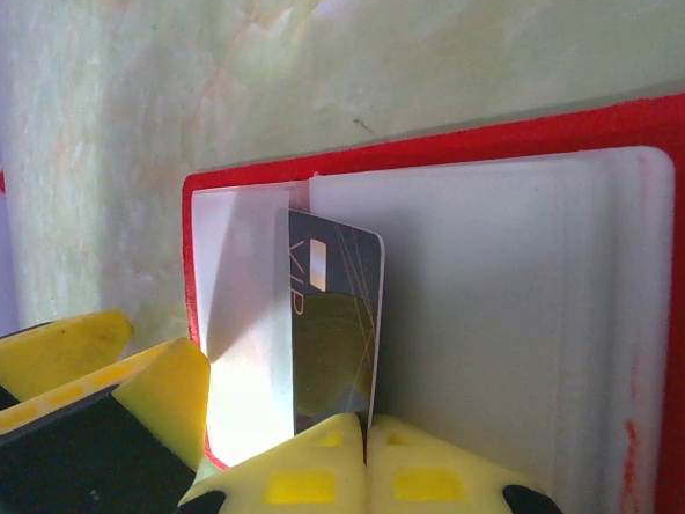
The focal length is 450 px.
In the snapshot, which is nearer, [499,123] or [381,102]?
[499,123]

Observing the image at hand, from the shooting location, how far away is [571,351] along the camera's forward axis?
0.070 metres

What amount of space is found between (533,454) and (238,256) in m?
0.100

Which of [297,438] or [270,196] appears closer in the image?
[297,438]

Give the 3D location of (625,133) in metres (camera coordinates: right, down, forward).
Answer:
(0.041, -0.018, 0.064)

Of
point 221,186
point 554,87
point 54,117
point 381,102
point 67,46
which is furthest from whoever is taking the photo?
point 54,117

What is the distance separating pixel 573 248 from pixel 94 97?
0.865 feet

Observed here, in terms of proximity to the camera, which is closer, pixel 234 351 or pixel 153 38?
pixel 234 351

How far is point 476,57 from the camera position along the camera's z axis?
0.083 m

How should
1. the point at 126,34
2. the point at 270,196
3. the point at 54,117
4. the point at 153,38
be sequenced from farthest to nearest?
the point at 54,117 → the point at 126,34 → the point at 153,38 → the point at 270,196

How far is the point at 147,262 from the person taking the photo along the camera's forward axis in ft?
0.684

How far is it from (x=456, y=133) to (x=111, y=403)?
0.347 ft

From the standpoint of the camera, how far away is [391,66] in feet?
0.320

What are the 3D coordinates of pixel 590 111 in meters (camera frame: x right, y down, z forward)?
(0.038, -0.022, 0.068)

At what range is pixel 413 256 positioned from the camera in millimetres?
91

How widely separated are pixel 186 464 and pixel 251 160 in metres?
0.091

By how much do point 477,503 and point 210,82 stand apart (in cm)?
14.8

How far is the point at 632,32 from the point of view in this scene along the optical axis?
0.211 ft

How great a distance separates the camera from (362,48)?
0.103m

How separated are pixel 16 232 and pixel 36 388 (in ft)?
1.102

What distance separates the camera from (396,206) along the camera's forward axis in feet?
0.305

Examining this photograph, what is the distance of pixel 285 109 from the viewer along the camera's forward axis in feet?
0.412

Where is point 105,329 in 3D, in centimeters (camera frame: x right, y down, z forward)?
(-11.7, 3.6, 22.5)
